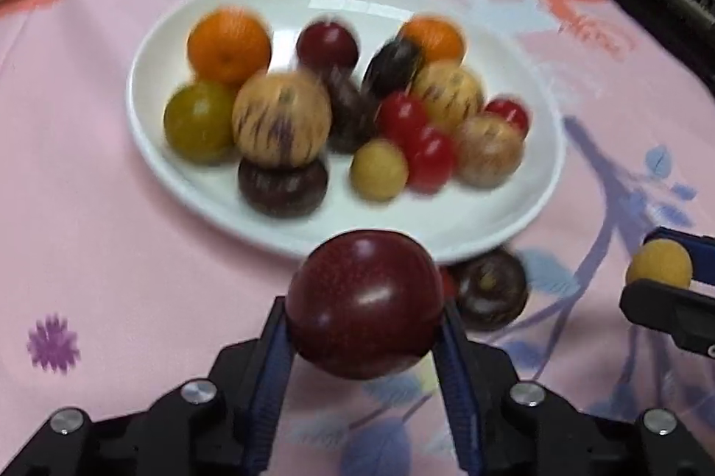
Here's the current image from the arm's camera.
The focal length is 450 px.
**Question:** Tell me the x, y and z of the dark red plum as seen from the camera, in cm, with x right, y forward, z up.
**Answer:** 0.1, 9.8, -2.4

